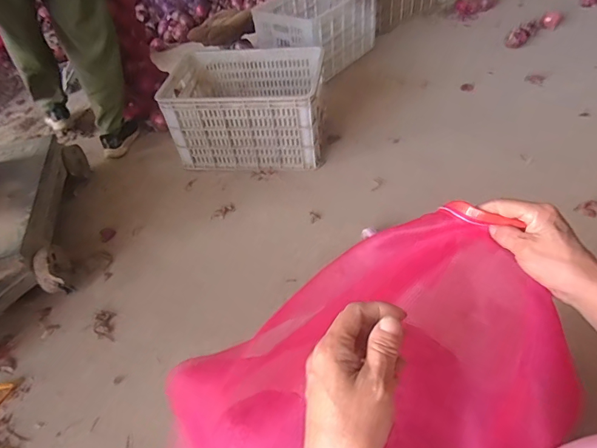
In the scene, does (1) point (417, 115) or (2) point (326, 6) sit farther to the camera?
(2) point (326, 6)

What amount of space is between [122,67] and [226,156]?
542 millimetres

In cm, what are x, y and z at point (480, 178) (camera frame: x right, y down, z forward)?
(57.4, -14.5, 130.2)

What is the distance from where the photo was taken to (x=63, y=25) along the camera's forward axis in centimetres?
131.9

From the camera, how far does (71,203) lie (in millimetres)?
1411

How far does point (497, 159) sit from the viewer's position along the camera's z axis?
4.381 feet

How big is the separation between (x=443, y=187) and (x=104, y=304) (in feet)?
3.50

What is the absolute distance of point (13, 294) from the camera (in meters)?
1.06

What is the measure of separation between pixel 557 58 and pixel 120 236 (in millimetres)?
1831

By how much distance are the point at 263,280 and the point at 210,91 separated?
0.84 m

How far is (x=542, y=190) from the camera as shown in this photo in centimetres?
120.8

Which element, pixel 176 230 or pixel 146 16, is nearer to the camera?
pixel 176 230

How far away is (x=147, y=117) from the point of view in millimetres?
1715

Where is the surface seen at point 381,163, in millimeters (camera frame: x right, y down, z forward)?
(287, -209, 1429)

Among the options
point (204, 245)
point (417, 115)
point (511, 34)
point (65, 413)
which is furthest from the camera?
point (511, 34)

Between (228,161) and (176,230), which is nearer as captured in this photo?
(176,230)

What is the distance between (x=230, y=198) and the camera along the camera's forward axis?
136.4cm

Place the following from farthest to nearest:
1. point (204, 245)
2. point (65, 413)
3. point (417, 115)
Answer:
1. point (417, 115)
2. point (204, 245)
3. point (65, 413)

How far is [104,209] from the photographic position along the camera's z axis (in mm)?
1399

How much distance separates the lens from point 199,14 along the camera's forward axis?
2.42 m

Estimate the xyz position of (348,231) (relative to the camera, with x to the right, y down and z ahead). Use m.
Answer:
(0.148, 0.022, 1.221)

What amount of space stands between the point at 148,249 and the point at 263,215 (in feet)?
1.19

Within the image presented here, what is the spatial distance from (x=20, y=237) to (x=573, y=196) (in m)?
1.53
